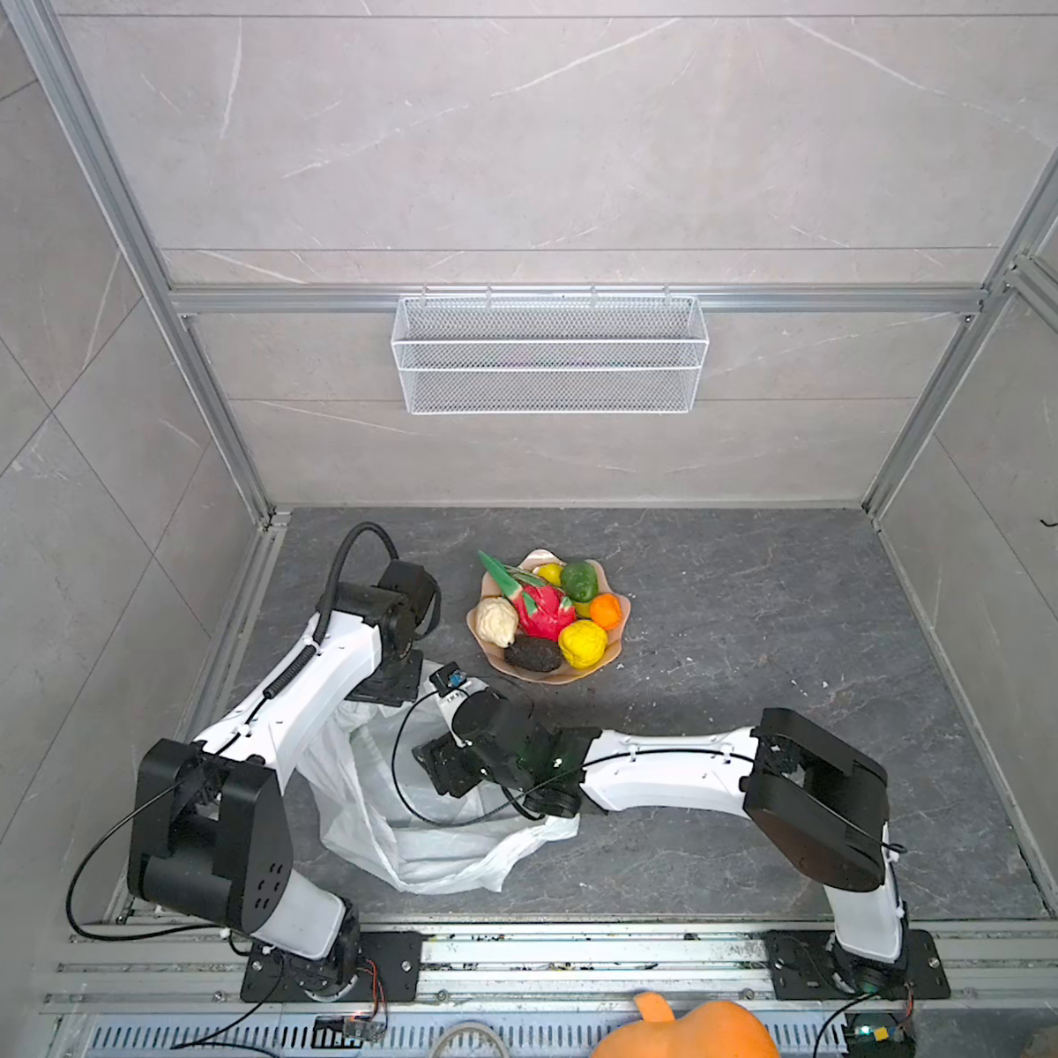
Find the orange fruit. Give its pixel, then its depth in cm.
(607, 608), 97.1 cm
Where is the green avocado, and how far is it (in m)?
(580, 576), 0.988 m
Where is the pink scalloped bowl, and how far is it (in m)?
(544, 556), 1.067 m
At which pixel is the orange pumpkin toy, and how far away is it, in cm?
(708, 1029), 65.1 cm
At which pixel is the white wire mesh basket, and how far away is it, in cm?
(448, 365), 95.2 cm
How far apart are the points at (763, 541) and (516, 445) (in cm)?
48.7
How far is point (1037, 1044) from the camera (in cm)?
69.4
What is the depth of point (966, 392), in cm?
102.8
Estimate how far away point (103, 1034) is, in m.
0.71
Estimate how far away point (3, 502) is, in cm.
67.3
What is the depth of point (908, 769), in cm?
90.6
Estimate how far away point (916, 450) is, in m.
1.13
